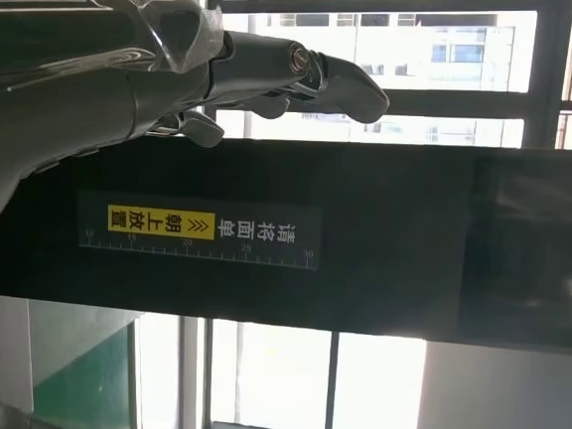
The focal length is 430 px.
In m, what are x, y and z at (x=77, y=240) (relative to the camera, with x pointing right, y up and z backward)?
(-0.180, -0.023, -0.363)

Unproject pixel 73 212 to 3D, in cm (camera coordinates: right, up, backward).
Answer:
(-18.1, 0.2, -36.0)

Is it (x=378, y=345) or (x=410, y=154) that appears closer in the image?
(x=410, y=154)

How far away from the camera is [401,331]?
12.95 inches

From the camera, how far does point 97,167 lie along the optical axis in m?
0.351

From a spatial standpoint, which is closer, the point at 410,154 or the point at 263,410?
the point at 410,154

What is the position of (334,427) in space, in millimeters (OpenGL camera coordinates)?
(294, -1308, -2607)

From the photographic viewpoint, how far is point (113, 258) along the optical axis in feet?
1.181

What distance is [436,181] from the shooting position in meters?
0.316

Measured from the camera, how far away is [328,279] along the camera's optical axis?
33.2 cm

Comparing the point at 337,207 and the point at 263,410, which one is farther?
the point at 263,410

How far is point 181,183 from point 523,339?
0.290 meters

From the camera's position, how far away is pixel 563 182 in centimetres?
31.2

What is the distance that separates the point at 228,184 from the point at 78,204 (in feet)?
0.439

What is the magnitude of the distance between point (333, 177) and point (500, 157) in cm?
12.1

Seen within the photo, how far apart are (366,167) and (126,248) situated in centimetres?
20.8

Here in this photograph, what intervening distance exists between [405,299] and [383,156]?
0.358 feet

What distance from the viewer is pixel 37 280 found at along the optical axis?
0.374 m

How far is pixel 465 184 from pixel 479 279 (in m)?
0.072

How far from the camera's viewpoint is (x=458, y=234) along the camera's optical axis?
12.54 inches

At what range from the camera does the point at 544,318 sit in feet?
1.058
